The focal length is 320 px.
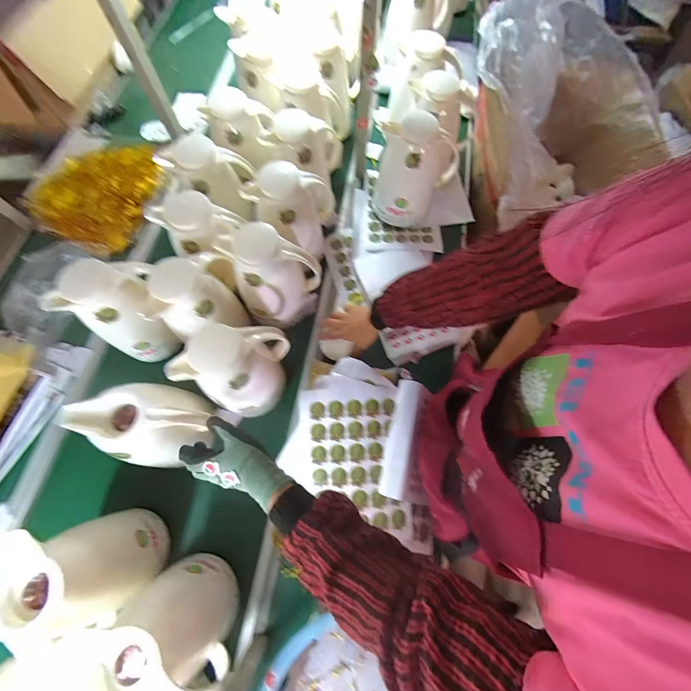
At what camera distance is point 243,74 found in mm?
896

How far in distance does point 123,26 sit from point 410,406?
3.657 feet

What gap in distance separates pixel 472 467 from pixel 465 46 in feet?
4.989

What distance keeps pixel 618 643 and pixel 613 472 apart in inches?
3.46

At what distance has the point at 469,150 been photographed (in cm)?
91.6

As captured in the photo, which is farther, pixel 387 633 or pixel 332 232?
pixel 332 232

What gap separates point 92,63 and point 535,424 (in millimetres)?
1621

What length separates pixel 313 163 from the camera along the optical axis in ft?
2.631

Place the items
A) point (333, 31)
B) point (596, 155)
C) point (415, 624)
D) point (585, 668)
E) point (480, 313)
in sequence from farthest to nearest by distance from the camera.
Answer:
point (596, 155) → point (333, 31) → point (480, 313) → point (415, 624) → point (585, 668)

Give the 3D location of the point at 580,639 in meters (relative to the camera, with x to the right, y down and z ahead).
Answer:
(0.143, 0.179, 0.192)

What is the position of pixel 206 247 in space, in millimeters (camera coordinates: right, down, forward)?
(-292, -207, 665)

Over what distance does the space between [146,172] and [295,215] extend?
20.74 inches

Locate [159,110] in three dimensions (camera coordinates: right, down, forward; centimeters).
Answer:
(-55.2, -69.8, 94.0)

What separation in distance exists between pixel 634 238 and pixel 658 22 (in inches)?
99.99

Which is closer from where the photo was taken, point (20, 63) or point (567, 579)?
point (567, 579)

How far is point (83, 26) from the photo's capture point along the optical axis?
1005 mm

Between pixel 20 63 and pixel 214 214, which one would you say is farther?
pixel 20 63

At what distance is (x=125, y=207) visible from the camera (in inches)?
33.72

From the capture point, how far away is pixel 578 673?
18.8 centimetres

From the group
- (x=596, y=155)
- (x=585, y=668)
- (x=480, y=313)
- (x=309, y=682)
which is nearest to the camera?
(x=585, y=668)

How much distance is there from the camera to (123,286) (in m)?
0.611

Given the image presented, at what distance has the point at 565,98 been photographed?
1.062 metres

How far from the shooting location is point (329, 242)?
2.916 ft
